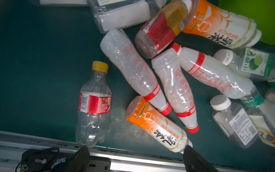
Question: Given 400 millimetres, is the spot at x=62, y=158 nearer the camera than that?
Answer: yep

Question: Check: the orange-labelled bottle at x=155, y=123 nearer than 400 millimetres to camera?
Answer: yep

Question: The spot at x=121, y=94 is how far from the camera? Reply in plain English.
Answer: It's roughly 239 millimetres from the lens.

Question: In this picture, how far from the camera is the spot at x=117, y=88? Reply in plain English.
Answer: The spot at x=117, y=88 sits about 236 millimetres away.

